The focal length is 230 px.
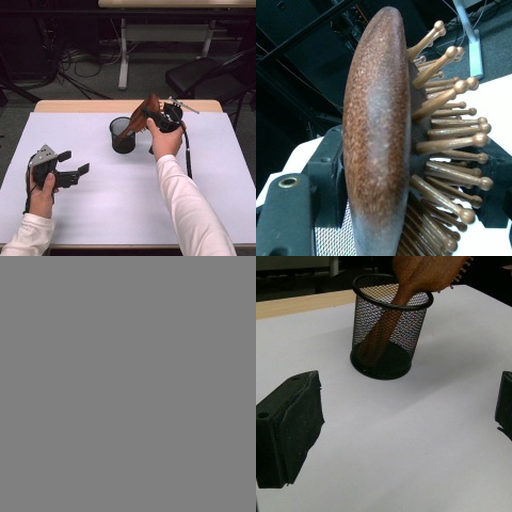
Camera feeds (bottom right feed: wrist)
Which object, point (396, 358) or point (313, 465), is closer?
point (313, 465)

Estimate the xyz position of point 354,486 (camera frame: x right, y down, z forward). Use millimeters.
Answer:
(-24, 85, 191)

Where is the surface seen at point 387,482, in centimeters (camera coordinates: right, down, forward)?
(0.3, 8.4, 19.7)

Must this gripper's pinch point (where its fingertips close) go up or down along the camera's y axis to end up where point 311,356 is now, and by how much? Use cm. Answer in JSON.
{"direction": "up", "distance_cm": 3.7}

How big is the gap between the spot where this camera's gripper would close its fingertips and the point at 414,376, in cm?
19.6

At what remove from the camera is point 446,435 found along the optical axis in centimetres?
24.1

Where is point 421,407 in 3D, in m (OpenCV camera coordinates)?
(0.044, 0.027, 0.266)

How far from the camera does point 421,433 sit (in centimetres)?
23.9

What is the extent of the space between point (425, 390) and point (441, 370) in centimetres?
5.3

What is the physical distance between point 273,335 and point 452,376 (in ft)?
0.837

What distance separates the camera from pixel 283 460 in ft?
0.236

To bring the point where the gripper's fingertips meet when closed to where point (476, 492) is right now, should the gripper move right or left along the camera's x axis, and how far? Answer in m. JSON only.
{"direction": "right", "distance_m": 0.067}

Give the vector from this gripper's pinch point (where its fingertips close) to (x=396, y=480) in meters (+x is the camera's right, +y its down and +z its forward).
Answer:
(-0.004, 0.081, 0.088)

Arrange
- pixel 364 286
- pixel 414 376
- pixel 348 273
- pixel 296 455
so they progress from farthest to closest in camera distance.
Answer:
pixel 348 273 > pixel 414 376 > pixel 364 286 > pixel 296 455

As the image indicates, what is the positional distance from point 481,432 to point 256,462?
23.4cm

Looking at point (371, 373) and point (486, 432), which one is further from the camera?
point (371, 373)

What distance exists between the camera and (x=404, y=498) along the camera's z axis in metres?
0.189

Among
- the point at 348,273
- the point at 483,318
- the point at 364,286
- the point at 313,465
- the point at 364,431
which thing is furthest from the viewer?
the point at 348,273

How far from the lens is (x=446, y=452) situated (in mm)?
226

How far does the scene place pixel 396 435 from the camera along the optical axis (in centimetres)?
23.3

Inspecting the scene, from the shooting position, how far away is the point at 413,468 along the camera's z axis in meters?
0.209

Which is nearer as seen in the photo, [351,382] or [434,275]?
[434,275]

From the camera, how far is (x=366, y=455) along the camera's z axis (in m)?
0.213

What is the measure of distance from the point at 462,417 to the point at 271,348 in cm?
25.5

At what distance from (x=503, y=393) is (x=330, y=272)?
1847mm

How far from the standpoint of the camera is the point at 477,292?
0.578 meters

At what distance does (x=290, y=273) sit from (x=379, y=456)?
2240 millimetres
